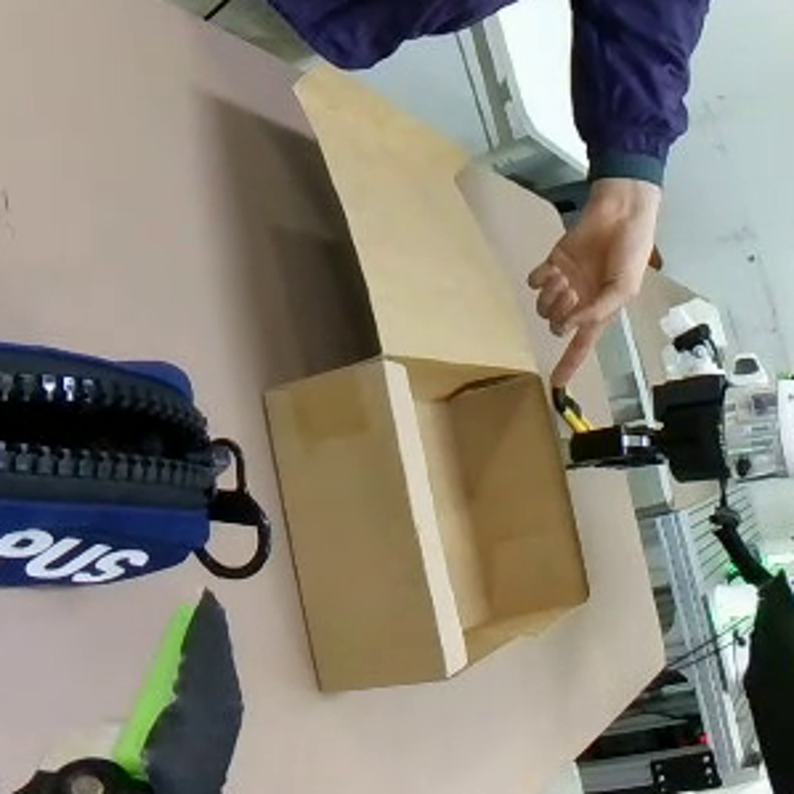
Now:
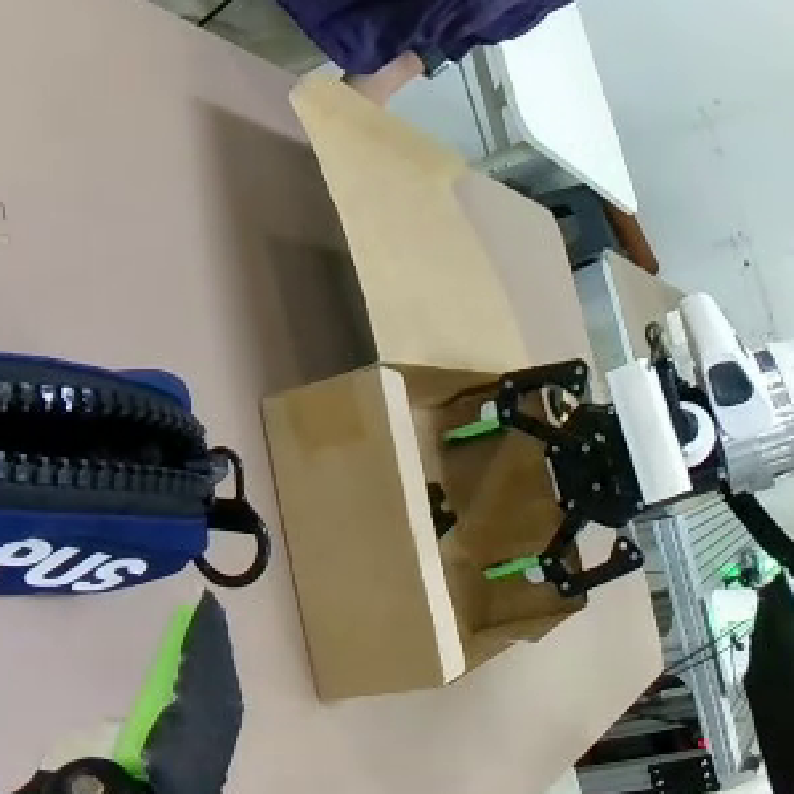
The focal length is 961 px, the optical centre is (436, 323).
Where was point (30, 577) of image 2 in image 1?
[31, 568]
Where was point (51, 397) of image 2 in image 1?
[53, 387]
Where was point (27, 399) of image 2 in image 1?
[28, 389]
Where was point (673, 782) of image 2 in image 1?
[675, 777]
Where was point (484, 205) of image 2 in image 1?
[489, 200]
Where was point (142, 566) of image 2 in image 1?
[143, 558]
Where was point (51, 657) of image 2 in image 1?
[52, 649]
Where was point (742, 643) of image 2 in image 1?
[743, 640]
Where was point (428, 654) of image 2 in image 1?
[430, 647]
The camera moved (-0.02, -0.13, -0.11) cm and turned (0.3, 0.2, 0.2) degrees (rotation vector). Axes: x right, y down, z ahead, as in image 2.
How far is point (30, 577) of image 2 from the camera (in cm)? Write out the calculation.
Match in image 1: (31, 568)
Lens distortion: too large to triangulate
Depth: about 34.3 cm
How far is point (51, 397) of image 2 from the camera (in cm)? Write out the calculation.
Match in image 1: (53, 387)
Lens distortion: too large to triangulate
Depth: about 28.8 cm
